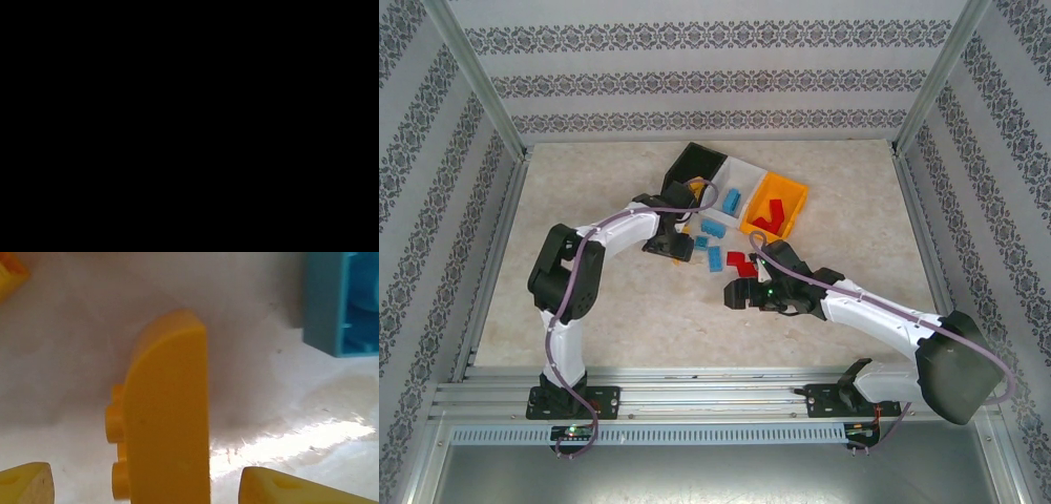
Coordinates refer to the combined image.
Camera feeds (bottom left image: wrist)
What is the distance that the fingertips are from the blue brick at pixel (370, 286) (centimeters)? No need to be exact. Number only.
7
